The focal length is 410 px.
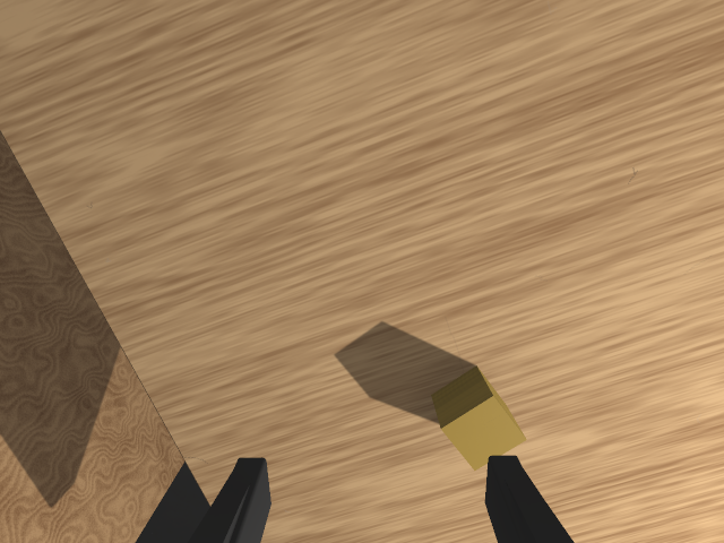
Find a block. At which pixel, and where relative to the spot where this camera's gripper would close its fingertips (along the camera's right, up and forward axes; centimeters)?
[476, 419], offset (4.9, -1.7, 8.8)

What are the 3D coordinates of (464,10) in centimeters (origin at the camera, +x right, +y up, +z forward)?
(4.3, 10.9, 17.0)

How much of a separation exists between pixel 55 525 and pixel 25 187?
0.478 m

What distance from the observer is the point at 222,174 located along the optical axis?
18.8 cm

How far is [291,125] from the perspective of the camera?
182 mm

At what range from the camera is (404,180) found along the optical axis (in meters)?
0.188

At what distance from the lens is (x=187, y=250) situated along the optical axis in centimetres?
19.7

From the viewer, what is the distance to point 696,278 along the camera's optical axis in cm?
19.8

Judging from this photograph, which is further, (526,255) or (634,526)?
(634,526)

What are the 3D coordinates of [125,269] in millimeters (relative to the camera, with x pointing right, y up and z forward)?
(-117, 1, 200)

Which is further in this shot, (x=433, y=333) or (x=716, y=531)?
(x=716, y=531)

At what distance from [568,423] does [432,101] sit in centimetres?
18.1

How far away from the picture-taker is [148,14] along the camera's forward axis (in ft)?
0.562

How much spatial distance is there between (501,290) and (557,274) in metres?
0.028

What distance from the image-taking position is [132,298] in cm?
20.3

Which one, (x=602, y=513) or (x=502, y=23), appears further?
(x=602, y=513)

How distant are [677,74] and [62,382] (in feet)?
2.371

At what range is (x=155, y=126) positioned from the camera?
183mm
